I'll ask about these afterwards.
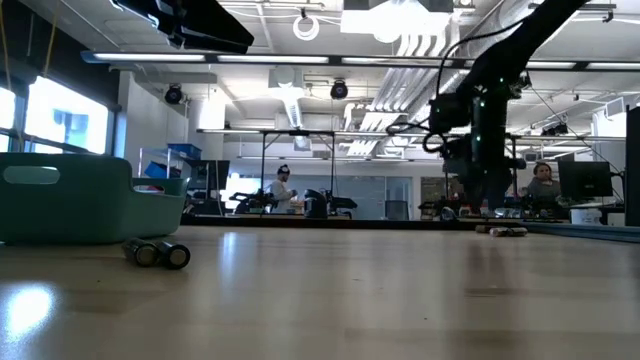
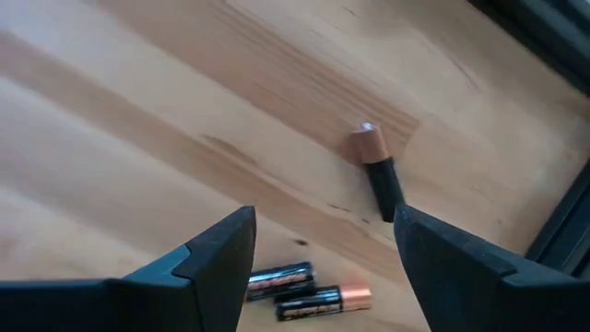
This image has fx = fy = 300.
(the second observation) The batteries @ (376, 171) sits 5.1 centimeters from the gripper's fingertips.
